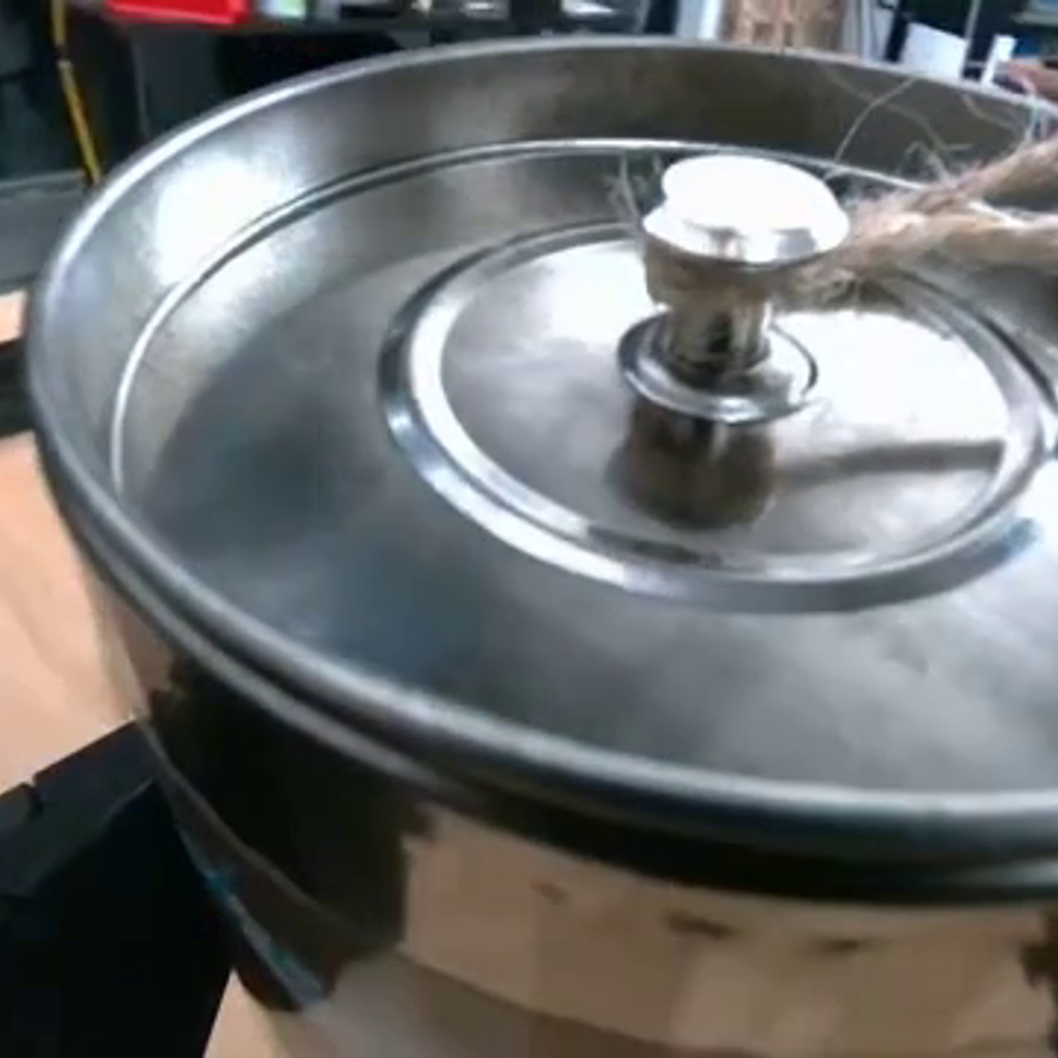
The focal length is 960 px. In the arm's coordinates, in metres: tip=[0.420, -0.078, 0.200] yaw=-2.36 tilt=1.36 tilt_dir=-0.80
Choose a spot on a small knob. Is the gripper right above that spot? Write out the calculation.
Small knob: at (736, 221)
Where the gripper would land: (641, 694)
Gap right in the picture ≈ 0.003 m
Gap up in the picture ≈ 0.003 m
Picture right, in the arm's axes = (cos(yaw), sin(yaw)) = (cos(-2.36), sin(-2.36)) = (-0.710, -0.704)
Picture up, in the arm's axes = (-sin(yaw), cos(yaw)) = (0.704, -0.710)
Move = gap right × picture right + gap up × picture up = 0.003 × (-0.710, -0.704) + 0.003 × (0.704, -0.710) = (0.000, -0.004) m
Goal = tip + move = (0.420, -0.078) + (0.000, -0.004) = (0.420, -0.082) m
Distance to move = √(0.000² + (-0.004)²) = 0.004 m
Lined up (within 0.02 m)? 0.004 < 0.02, so yes
